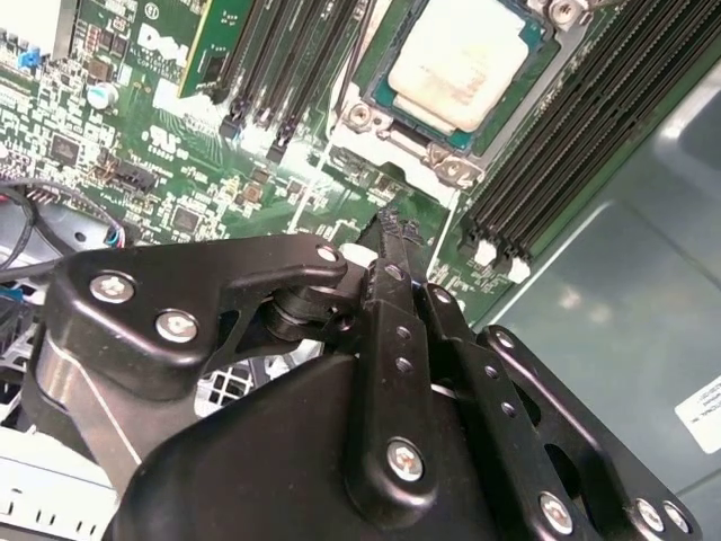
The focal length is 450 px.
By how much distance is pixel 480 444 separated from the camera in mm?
78

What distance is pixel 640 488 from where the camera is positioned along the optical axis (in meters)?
0.085

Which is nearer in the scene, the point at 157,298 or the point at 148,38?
the point at 157,298

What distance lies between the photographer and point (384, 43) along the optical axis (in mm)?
171

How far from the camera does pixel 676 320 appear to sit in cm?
14.9

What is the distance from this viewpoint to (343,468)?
2.49 inches

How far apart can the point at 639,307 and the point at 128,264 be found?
0.554 feet

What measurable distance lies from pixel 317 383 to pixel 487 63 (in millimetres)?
146

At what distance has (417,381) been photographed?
0.263 ft

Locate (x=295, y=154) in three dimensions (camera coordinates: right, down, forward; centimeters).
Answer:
(-2.8, -5.0, 19.8)

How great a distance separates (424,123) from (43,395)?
0.521 feet

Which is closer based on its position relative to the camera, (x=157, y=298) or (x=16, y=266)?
(x=157, y=298)

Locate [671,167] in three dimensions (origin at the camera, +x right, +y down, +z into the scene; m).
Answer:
(0.126, -0.041, 0.177)

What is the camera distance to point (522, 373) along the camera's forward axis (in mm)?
109

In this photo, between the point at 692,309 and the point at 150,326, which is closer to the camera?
the point at 150,326

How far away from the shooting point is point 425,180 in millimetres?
193

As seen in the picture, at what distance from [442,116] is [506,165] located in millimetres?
39
